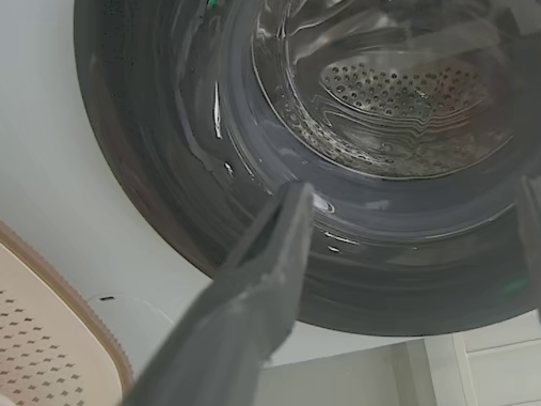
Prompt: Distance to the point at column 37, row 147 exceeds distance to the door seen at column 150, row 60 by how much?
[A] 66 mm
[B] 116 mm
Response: B

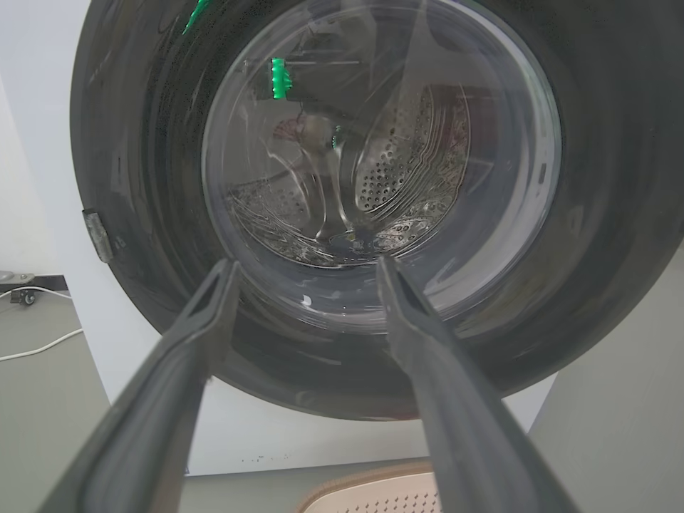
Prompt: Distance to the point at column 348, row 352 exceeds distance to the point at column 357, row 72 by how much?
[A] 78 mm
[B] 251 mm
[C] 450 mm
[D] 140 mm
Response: A

